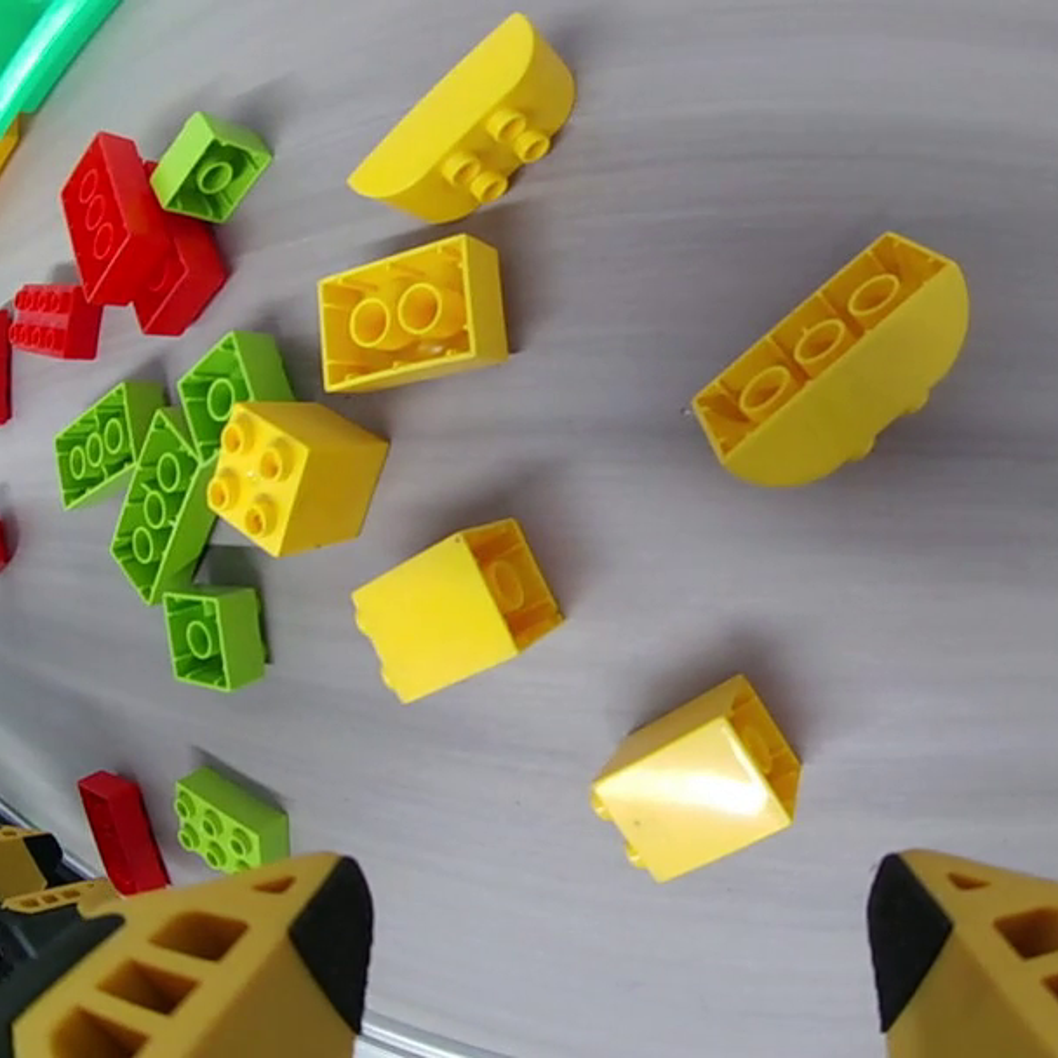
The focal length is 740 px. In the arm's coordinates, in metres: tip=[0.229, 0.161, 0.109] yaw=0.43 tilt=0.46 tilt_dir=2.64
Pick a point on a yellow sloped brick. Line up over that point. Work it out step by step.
Yellow sloped brick: at (698, 776)
Spot straight below the gripper: (739, 722)
Gap right in the image ≈ -0.008 m
Gap up in the image ≈ -0.013 m
Image right, in the arm's axes = (cos(yaw), sin(yaw)) = (cos(0.43), sin(0.43)) = (0.909, 0.417)
Image up, in the arm's axes = (-sin(yaw), cos(yaw)) = (-0.417, 0.909)
Move = gap right × image right + gap up × image up = -0.008 × (0.909, 0.417) + (-0.013) × (-0.417, 0.909) = (-0.002, -0.015) m
Target = tip + move = (0.229, 0.161) + (-0.002, -0.015) = (0.227, 0.146) m
Distance to move = √((-0.002)² + (-0.015)²) = 0.015 m
Lined up before moving (within 0.02 m)? 0.015 < 0.02, so yes
